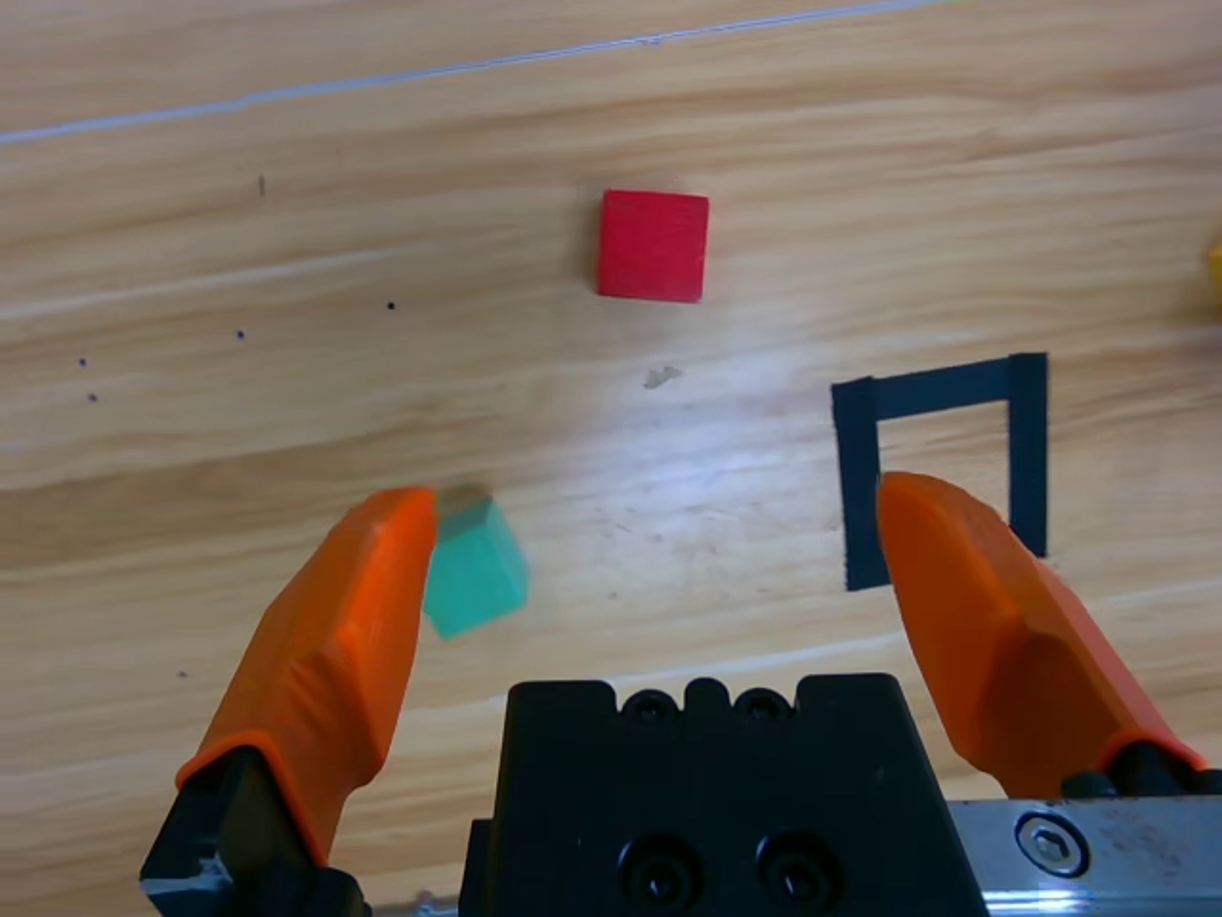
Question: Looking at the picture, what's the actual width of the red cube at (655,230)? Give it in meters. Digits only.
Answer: 0.04

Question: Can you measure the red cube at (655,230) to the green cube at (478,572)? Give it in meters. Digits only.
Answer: 0.15

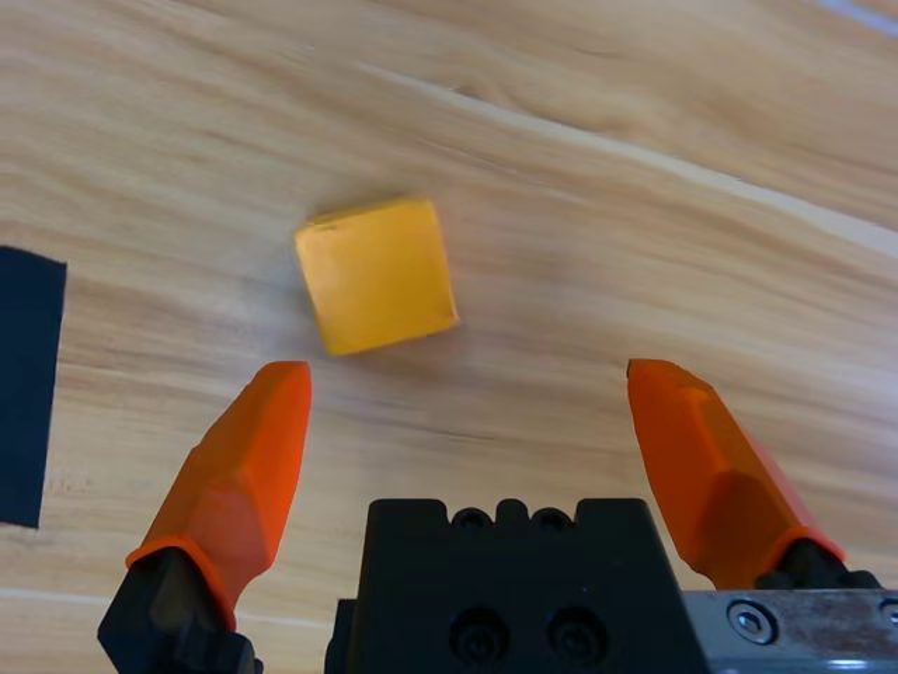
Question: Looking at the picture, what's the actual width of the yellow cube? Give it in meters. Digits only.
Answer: 0.04

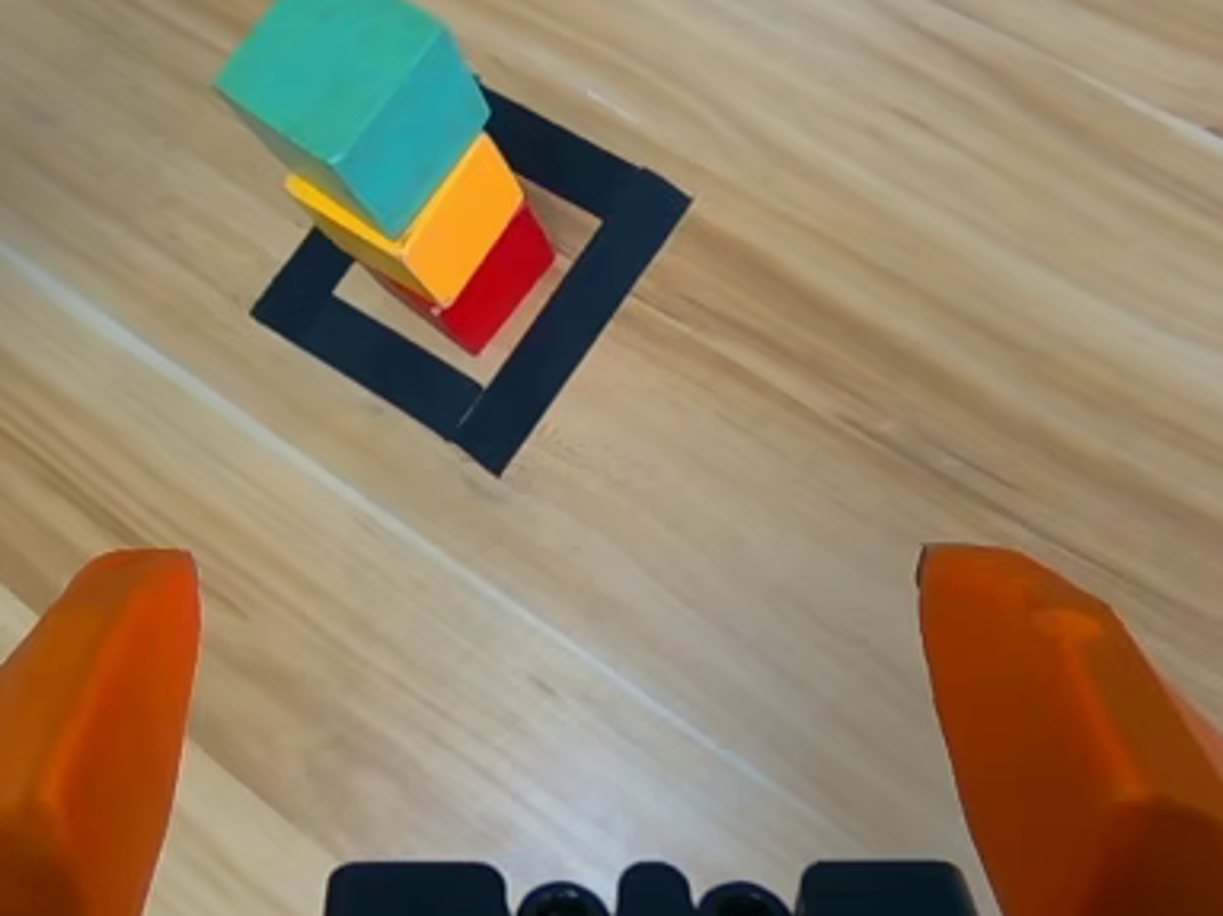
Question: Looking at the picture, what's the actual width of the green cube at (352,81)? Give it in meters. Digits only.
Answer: 0.05

